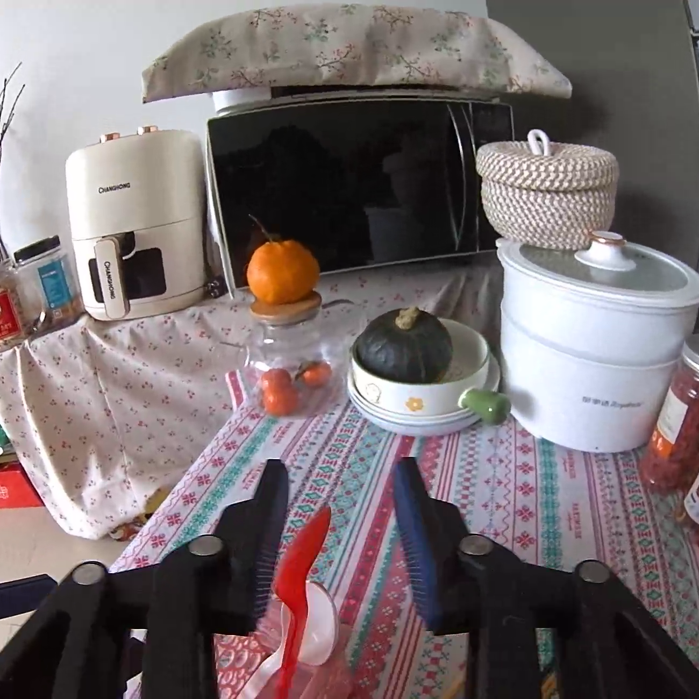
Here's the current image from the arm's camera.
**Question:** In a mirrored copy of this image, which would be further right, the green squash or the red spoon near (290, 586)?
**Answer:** the red spoon

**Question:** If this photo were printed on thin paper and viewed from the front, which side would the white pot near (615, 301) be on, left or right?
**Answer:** right

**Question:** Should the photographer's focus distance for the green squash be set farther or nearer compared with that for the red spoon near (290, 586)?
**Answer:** farther

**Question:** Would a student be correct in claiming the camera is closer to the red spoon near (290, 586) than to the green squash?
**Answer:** yes

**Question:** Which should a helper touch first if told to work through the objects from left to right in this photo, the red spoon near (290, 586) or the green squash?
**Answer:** the red spoon

